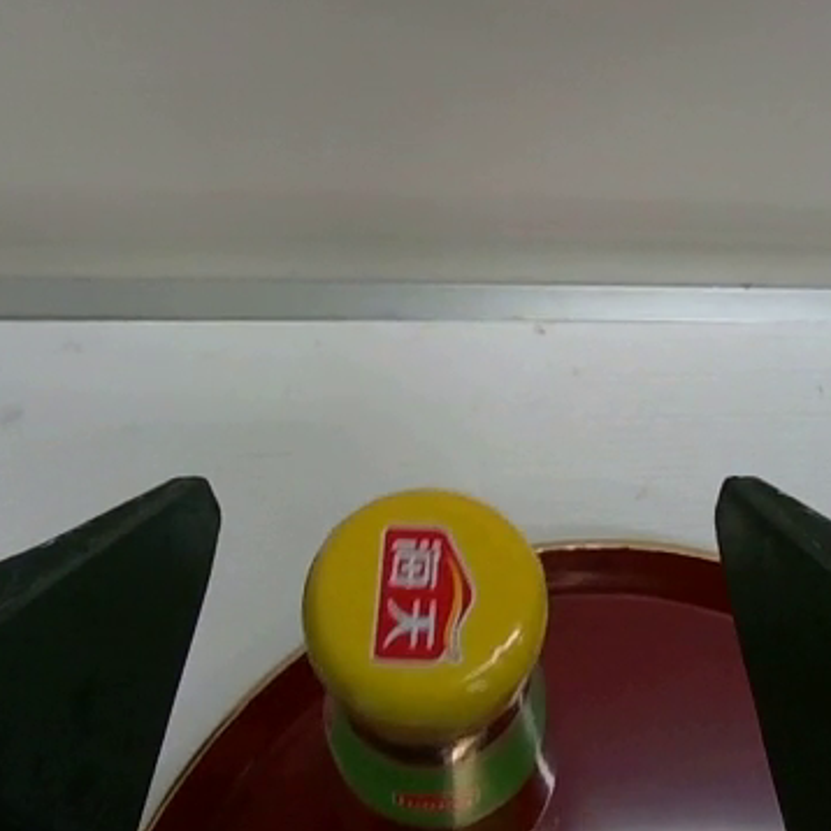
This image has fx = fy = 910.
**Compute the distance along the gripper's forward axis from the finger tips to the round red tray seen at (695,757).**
1.3 cm.

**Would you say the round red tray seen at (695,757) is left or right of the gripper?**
Right.

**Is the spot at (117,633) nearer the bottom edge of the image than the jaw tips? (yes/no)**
Yes.

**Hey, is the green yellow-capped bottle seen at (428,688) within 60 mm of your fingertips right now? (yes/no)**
Yes.

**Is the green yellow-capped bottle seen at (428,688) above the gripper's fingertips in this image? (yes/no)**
No.

